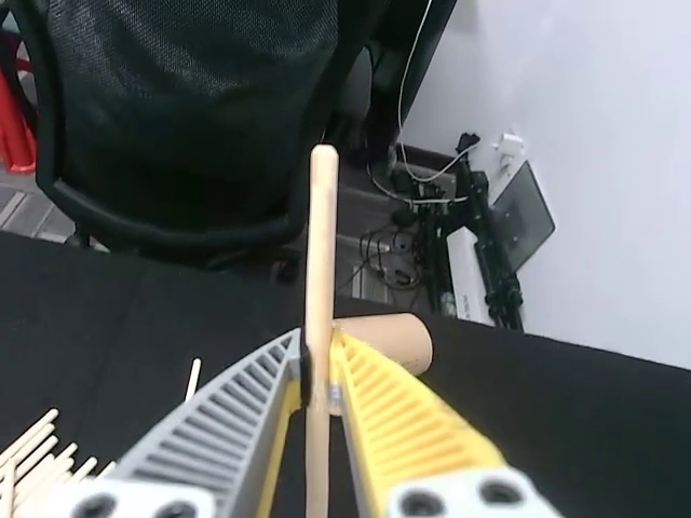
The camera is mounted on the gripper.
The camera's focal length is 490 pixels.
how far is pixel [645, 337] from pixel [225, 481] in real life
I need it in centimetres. The distance of pixel [225, 481] from pixel [645, 337] is about 95.3 centimeters.
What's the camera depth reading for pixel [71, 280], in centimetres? The camera's distance to pixel [71, 280] comes out to 40.5 centimeters.
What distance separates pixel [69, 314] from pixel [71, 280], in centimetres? A string stretched from pixel [69, 314] to pixel [71, 280] would measure 3.4 centimeters.
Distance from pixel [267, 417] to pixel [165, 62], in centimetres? The actual distance between pixel [165, 62] and pixel [267, 417] is close to 57.2 centimeters.
